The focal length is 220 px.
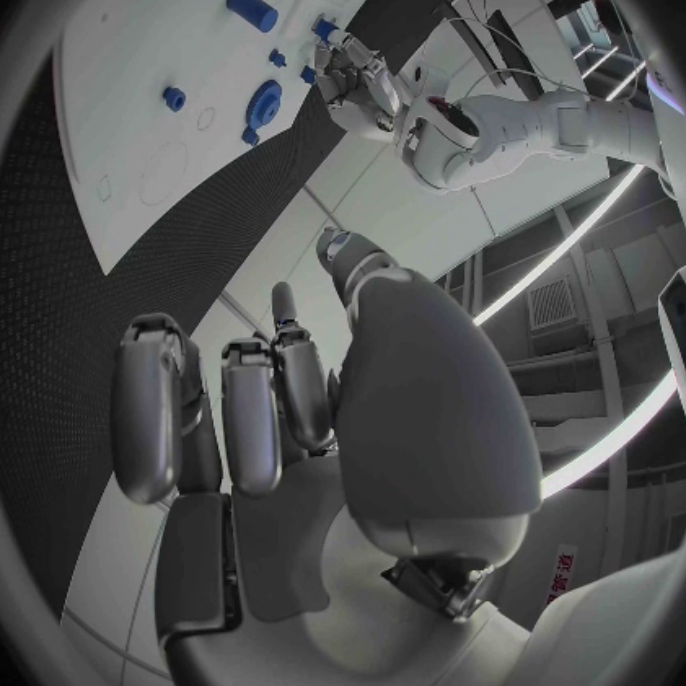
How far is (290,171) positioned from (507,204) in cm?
157.4

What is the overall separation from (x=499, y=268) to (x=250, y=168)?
175.34 inches

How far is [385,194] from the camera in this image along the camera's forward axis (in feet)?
4.976

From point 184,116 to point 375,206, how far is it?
5.427ft

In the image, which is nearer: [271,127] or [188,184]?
[188,184]

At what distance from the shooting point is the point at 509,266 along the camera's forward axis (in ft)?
10.635

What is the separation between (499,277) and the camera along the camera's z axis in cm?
336.9

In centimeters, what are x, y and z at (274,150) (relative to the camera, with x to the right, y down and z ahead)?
(-15.4, -34.1, 40.4)

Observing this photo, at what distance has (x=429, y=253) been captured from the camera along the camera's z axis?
164.6 centimetres

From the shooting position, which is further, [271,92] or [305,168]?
[305,168]

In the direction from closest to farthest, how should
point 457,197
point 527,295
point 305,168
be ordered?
point 305,168, point 457,197, point 527,295

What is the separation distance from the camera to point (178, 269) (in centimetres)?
34.0

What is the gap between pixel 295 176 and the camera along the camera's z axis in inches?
30.42

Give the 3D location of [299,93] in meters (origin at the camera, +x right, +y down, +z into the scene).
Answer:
(-0.078, -0.346, 0.283)

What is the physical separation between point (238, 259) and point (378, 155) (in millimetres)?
1224

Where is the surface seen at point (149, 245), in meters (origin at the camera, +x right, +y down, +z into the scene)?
(-0.249, -0.097, 0.206)

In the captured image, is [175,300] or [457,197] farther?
[457,197]

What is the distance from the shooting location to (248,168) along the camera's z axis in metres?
0.353

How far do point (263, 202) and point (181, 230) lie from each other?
16.06 inches

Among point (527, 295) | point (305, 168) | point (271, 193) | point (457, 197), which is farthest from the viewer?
point (527, 295)

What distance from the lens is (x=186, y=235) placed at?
0.964 feet

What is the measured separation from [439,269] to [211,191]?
1.757 meters

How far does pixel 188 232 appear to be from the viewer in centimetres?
29.3
